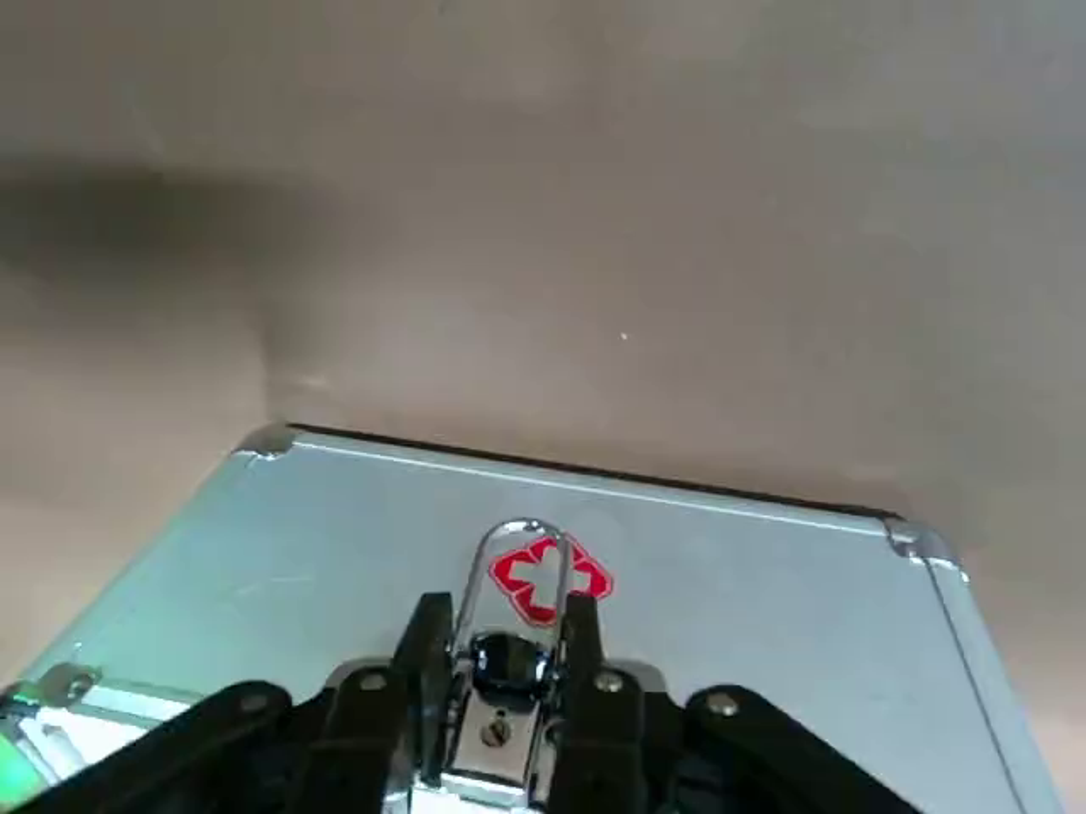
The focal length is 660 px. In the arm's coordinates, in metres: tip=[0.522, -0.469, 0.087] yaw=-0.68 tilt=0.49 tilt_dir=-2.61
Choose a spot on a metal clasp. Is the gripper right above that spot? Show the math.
Metal clasp: pixel (496, 665)
Where the gripper would land: (511, 629)
Gap right in the picture ≈ 0.000 m
Gap up in the picture ≈ 0.004 m
Picture right, in the arm's axes = (cos(yaw), sin(yaw)) = (cos(-0.68), sin(-0.68)) = (0.778, -0.629)
Picture up, in the arm's axes = (-sin(yaw), cos(yaw)) = (0.629, 0.778)
Move = gap right * picture right + gap up * picture up = 0.000 * (0.778, -0.629) + 0.004 * (0.629, 0.778) = (0.003, 0.003) m
New position = tip + move = (0.522, -0.469) + (0.003, 0.003) = (0.525, -0.466) m
Length of the move = sqrt(0.003^2 + 0.003^2) = 0.004 m
Lined up (within 0.02 m)? 0.004 < 0.02, so yes
